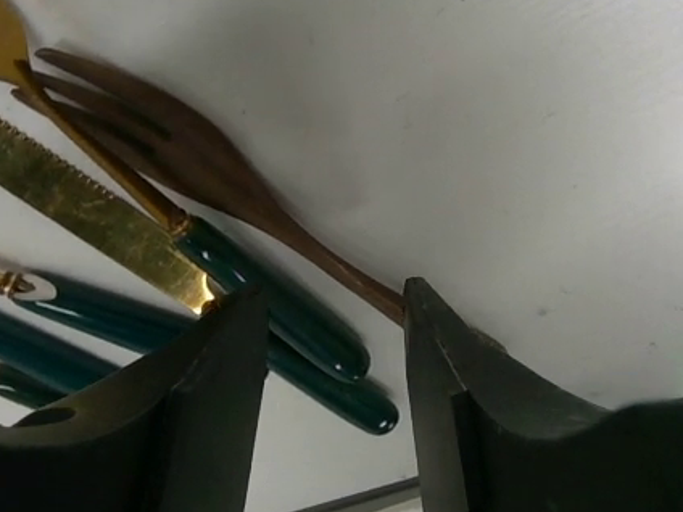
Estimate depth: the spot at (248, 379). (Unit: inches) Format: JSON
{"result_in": 5}
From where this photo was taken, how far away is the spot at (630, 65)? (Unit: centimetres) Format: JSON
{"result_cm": 14}
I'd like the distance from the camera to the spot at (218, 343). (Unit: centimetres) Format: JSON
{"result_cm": 10}
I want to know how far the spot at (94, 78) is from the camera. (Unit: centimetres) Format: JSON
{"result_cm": 14}
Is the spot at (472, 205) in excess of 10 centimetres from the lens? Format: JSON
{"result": true}
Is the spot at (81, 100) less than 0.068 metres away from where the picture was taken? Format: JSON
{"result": false}
